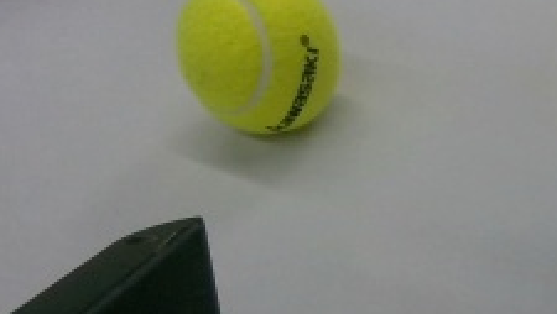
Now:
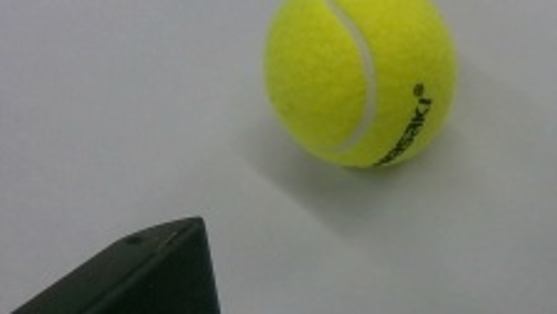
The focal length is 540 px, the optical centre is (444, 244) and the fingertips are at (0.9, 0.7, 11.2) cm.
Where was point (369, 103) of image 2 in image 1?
[265, 53]
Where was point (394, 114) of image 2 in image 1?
[289, 61]
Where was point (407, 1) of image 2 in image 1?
out of view
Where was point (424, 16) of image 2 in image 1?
out of view
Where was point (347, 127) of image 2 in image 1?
[252, 78]
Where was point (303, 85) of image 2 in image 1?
[209, 50]
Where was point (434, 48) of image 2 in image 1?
[311, 9]
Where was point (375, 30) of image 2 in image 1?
out of view
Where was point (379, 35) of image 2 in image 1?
[264, 0]
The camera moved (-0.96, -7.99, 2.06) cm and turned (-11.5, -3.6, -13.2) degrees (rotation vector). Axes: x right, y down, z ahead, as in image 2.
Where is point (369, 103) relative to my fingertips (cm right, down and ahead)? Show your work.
Same point in image 1: (265, 53)
Lens distortion: small
Without the rotation = (265, 53) rotated by (11.5, 3.6, 13.2) degrees = (350, -112)
Shift in y = -112 - 103 = -215 px
Pixels from centre = -112 - 244 = -356 px
Depth = (focal length * move down - pixels from centre * move ahead) / shift = (540 * (-7.99) - (-356) * 2.06) / (-215) = (-4314.6 - (-733.36)) / (-215) = -3581.24 / (-215) = 16.7 cm
Right of the camera = (x - centre x) * depth / focal length = (369 - 444) * 16.7 / 540 = -2.3 cm
Down from the camera = (y - centre y) * depth / focal length = (103 - 244) * 16.7 / 540 = -4.4 cm
Offset = (right, down, depth) - fingertips = (-2.3, -4.4, 16.7) - (0.9, 0.7, 11.2) = (-3.2, -5.1, 5.5) cm
Between the fingers? no
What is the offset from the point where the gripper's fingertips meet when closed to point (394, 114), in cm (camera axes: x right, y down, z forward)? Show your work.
Same point in image 1: (289, 61)
Lens distortion: small
Without the rotation = (289, 61) rotated by (11.5, 3.6, 13.2) degrees = (374, -97)
Shift in y = -97 - 114 = -211 px
Pixels from centre = -97 - 244 = -341 px
Depth = (focal length * move down - pixels from centre * move ahead) / shift = (540 * (-7.99) - (-341) * 2.06) / (-211) = (-4314.6 - (-702.46)) / (-211) = -3612.14 / (-211) = 17.1 cm
Right of the camera = (x - centre x) * depth / focal length = (394 - 444) * 17.1 / 540 = -1.6 cm
Down from the camera = (y - centre y) * depth / focal length = (114 - 244) * 17.1 / 540 = -4.1 cm
Offset = (right, down, depth) - fingertips = (-1.6, -4.1, 17.1) - (0.9, 0.7, 11.2) = (-2.5, -4.8, 5.9) cm
Between the fingers? no
